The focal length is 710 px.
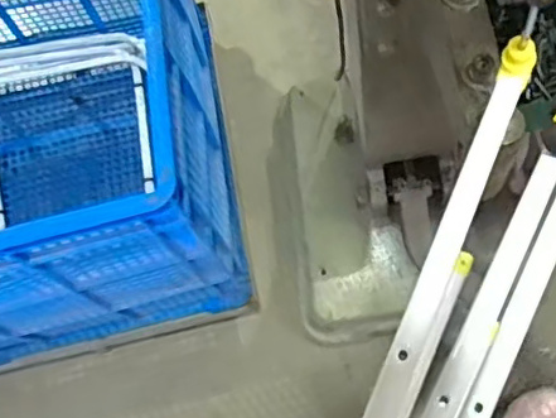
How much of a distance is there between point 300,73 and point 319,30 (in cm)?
14.5

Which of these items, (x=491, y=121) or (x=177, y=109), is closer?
(x=491, y=121)

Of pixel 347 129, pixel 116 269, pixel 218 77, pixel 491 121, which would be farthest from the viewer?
pixel 218 77

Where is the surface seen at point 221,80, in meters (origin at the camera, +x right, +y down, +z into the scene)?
(-0.124, -0.290, 1.603)

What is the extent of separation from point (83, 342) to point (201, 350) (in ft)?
0.687

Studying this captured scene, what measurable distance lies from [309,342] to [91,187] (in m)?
0.536

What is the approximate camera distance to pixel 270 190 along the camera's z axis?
4.928 ft

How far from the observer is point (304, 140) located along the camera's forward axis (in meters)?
1.453

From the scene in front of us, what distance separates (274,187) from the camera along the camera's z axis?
1.499 meters

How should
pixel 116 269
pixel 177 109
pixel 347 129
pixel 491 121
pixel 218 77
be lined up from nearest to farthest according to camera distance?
pixel 491 121 → pixel 177 109 → pixel 116 269 → pixel 347 129 → pixel 218 77

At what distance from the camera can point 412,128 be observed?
3.628ft

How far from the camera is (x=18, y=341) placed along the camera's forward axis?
1.258 metres

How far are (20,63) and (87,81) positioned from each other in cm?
13.7

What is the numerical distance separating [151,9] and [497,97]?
2.081 feet

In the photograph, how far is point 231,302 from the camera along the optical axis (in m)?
1.317

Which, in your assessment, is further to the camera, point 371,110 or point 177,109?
point 371,110

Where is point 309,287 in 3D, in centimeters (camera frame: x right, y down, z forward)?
(6.2, 14.4, 135.2)

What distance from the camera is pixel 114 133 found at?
4.963ft

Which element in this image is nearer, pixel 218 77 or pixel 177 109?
pixel 177 109

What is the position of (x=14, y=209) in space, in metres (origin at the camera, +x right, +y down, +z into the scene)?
(-0.514, -0.006, 1.508)

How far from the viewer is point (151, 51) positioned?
3.020 feet

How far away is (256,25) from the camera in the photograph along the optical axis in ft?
5.581

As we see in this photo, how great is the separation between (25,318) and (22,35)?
0.661 metres
